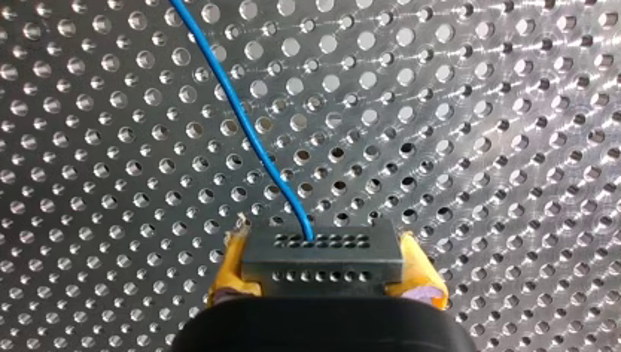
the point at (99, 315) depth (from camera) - 302 mm
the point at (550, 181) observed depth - 254 mm
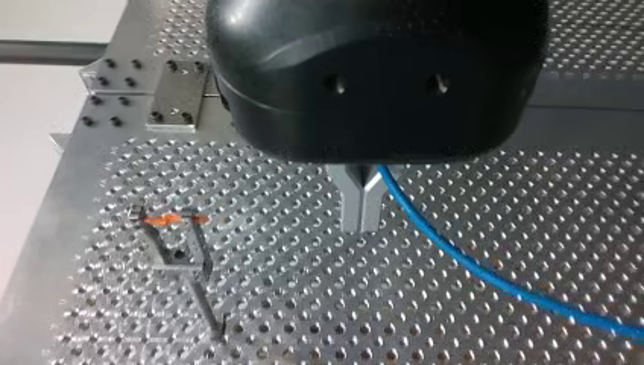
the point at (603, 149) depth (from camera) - 489 mm
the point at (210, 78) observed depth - 526 mm
